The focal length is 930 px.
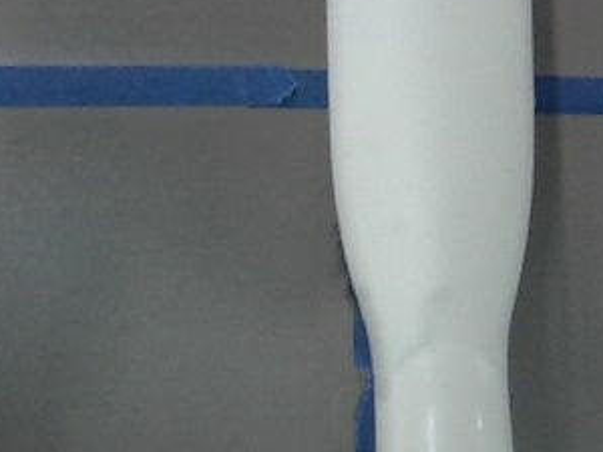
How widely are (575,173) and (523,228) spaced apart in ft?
0.224

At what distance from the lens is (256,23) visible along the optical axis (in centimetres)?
24.2

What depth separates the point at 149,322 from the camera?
0.232 metres

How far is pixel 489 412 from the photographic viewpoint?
0.163 m

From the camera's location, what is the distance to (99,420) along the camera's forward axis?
0.751 feet

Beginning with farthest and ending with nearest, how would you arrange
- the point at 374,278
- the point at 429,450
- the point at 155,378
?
the point at 155,378 → the point at 374,278 → the point at 429,450

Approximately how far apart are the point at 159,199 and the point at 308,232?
0.123 ft

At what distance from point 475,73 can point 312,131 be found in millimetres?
68

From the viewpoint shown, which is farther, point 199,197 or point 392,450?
point 199,197

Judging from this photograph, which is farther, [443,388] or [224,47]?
[224,47]

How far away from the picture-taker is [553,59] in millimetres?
246

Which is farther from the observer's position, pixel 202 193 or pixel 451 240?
pixel 202 193

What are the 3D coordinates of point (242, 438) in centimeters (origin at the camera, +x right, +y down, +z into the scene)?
(-1.5, 5.3, 23.0)

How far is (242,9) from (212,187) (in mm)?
46

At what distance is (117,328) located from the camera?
0.232 m

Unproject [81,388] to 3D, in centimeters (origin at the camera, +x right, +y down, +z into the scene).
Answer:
(-5.3, 4.0, 23.0)

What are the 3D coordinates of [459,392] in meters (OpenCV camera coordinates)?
(0.028, 0.030, 0.163)

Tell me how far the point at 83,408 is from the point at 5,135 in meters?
0.069

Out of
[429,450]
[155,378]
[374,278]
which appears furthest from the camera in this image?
[155,378]

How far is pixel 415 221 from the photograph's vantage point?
17.4cm

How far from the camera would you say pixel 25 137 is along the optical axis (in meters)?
0.235

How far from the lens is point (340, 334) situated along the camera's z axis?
0.770ft

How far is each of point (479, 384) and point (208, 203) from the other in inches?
3.78
